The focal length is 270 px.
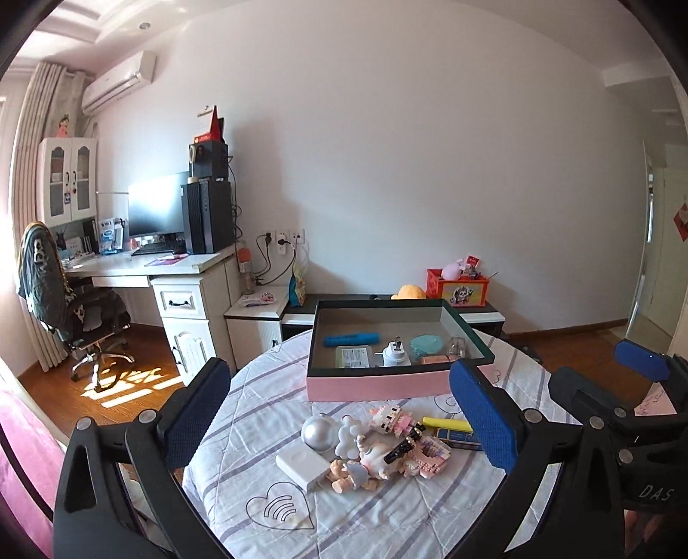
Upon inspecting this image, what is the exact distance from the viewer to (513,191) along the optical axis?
1.371m

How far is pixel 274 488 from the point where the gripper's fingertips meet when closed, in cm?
20.7

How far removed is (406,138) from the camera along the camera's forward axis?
4.352 feet

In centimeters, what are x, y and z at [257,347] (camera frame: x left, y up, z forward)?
(41.9, -33.5, 130.7)

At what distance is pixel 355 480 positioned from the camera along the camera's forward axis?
0.205m

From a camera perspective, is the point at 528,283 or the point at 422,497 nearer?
the point at 422,497

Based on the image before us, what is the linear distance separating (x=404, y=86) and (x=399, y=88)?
0.038 m

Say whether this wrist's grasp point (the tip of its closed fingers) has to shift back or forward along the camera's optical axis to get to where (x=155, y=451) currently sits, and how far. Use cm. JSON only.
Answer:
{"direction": "back", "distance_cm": 8.3}

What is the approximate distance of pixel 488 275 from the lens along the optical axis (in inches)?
60.50

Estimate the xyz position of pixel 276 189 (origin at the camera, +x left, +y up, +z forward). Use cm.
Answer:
(35.1, 53.5, 143.2)

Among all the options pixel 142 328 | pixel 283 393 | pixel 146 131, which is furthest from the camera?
pixel 142 328

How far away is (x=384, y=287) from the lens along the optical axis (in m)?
1.582

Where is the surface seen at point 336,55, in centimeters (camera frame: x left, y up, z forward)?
(1.1, 139.0, 117.2)

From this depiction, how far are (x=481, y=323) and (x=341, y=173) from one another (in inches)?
43.76

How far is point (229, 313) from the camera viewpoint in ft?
4.149

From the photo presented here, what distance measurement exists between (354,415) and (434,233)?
136.4cm

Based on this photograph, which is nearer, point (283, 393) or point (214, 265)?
point (283, 393)

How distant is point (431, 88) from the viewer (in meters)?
1.217

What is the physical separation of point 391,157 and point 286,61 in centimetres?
92.4

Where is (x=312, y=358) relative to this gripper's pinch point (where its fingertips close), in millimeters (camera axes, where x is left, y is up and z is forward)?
(37, -76, 245)

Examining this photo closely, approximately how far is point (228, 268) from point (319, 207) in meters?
0.611

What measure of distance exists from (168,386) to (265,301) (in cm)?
82.1

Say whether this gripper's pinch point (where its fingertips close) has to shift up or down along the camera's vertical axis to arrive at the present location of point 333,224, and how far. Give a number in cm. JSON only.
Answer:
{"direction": "up", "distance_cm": 36.8}

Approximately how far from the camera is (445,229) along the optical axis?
1.468 meters

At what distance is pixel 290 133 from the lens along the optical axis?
1336mm

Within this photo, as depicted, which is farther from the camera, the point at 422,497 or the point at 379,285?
the point at 379,285

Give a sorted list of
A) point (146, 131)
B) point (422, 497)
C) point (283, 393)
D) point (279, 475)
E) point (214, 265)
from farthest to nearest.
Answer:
point (146, 131), point (214, 265), point (283, 393), point (279, 475), point (422, 497)
